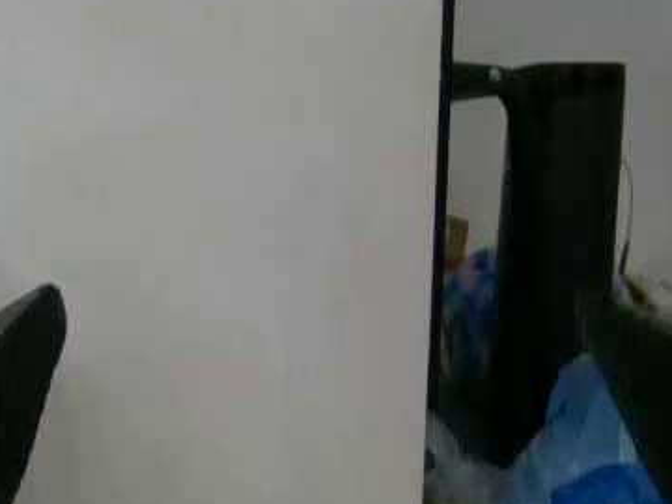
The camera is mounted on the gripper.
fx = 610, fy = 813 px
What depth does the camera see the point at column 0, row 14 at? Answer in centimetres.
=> approx. 41.5 cm
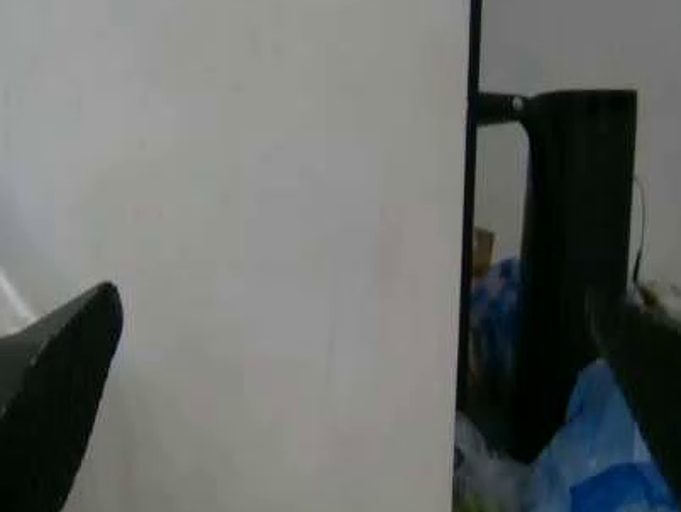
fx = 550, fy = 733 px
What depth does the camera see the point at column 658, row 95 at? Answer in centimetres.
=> approx. 235.1 cm
